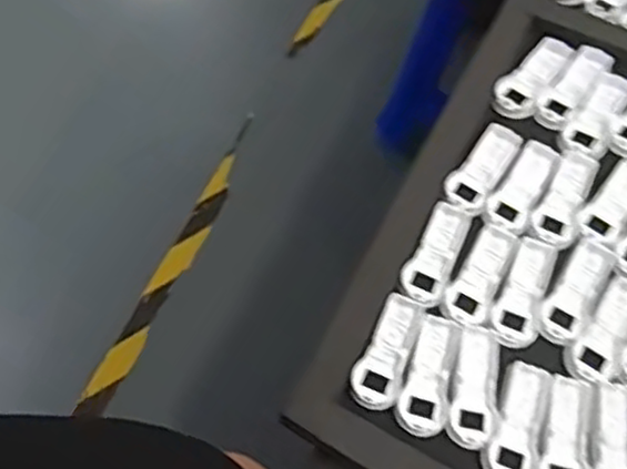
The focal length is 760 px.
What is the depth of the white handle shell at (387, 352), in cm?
36.5
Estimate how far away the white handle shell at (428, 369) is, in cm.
35.9
